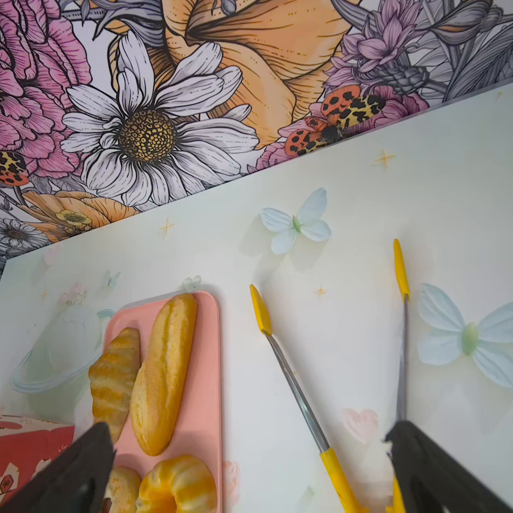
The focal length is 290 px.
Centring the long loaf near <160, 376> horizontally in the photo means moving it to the right.
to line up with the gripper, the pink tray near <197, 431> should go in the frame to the right.
